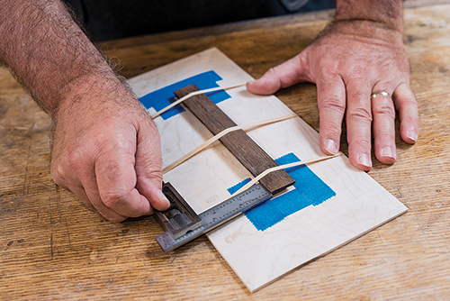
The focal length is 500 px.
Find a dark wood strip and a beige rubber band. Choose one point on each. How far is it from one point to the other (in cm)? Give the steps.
Dark wood strip: pixel (236, 140), depth ≈ 43.9 cm
Beige rubber band: pixel (224, 133), depth ≈ 44.4 cm
Offset in the image plane ≈ 1.2 cm
Depth offset = 44.4 − 43.9 = 0.5 cm
Total distance = √(offset in the image plane² + depth offset²) = √(1.2² + 0.5²) = 1.3 cm
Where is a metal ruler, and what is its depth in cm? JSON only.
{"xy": [218, 215], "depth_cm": 37.8}
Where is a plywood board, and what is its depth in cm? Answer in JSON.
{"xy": [217, 173], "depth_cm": 42.0}
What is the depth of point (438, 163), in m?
0.411
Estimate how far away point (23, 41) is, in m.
0.427
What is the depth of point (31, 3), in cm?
43.7
